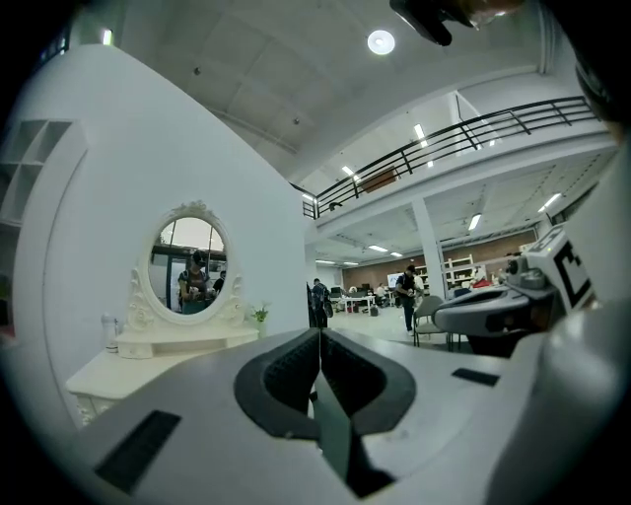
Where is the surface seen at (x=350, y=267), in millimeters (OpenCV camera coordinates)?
(1422, 655, 6149)

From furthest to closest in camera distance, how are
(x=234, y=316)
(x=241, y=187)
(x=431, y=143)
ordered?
(x=431, y=143), (x=241, y=187), (x=234, y=316)

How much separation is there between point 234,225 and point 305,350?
103.4 cm

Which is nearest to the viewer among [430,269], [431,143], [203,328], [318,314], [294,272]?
[203,328]

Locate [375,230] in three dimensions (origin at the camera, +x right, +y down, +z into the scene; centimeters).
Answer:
(163.8, -62.3, 397.6)

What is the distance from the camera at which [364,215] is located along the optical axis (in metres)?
2.952

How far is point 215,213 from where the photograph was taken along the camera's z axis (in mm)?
832

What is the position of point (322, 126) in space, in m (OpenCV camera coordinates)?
(0.192, -4.075, 3.933)

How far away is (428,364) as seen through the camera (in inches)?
1.82

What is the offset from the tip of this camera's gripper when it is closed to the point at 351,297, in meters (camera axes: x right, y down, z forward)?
(1.390, 1.774, 5.650)

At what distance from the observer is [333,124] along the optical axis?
12.115 feet

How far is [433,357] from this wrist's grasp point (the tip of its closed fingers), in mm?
76

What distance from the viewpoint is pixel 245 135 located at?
4.070 m

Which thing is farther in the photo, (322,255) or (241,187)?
(322,255)

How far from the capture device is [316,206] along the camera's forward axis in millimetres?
4142

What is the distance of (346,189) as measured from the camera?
3693mm

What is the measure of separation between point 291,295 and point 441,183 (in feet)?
9.066

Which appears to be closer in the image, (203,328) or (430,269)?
(203,328)

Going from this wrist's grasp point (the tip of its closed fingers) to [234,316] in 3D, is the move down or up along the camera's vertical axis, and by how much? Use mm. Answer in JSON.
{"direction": "down", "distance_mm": 333}

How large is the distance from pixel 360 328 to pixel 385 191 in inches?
132.11

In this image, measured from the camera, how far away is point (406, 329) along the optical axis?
9.735ft

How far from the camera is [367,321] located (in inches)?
168.46

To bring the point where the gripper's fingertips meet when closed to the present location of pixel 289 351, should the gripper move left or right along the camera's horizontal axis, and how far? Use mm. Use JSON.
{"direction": "left", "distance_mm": 23}

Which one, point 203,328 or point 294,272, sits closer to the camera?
point 203,328

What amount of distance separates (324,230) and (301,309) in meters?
2.803

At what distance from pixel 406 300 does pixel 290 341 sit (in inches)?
147.08

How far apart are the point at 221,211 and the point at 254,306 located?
2.138ft
